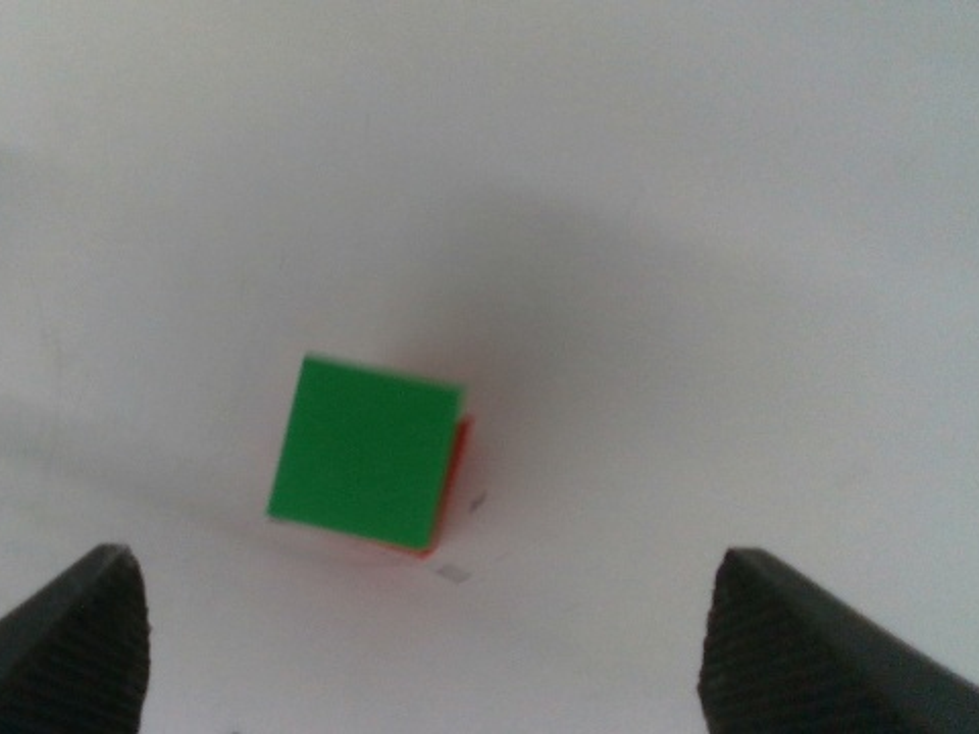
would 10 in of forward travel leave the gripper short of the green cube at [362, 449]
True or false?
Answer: False.
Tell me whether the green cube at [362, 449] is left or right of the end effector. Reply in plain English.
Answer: In the photo, the green cube at [362, 449] is found to the left of the gripper.
